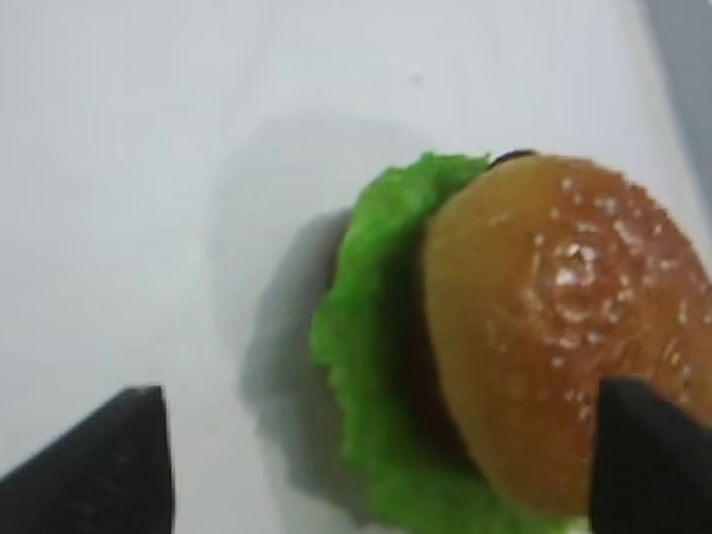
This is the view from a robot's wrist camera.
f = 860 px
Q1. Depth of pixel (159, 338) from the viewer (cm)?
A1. 20.3 cm.

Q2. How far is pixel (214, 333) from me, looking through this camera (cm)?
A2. 21.2 cm.

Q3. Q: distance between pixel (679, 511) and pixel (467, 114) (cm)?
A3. 20.0 cm.

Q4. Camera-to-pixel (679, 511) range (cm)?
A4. 9.2 cm.

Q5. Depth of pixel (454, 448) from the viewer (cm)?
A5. 20.7 cm.

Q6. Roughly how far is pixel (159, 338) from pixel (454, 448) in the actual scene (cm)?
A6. 7.5 cm.

